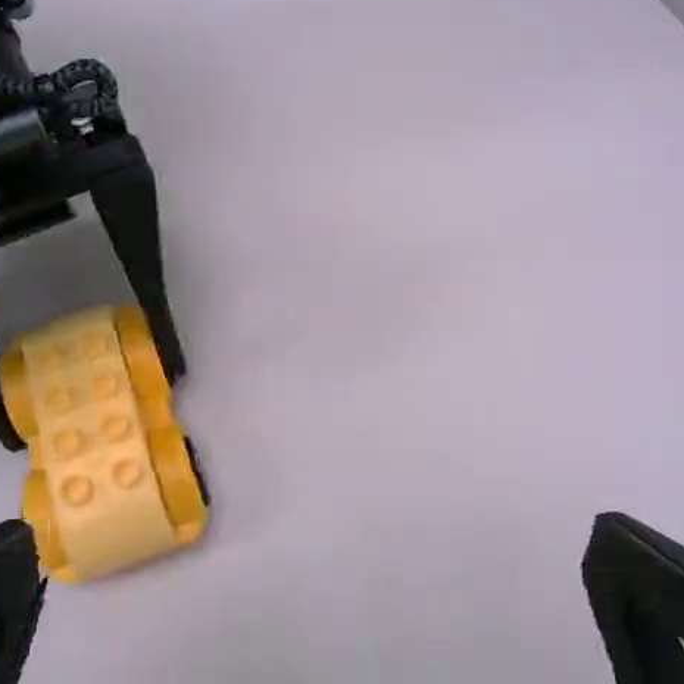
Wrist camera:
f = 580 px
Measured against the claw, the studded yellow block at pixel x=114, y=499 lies left.
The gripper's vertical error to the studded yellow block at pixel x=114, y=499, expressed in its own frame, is 5.2 cm down.
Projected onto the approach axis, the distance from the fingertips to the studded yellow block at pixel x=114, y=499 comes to 7.1 cm.
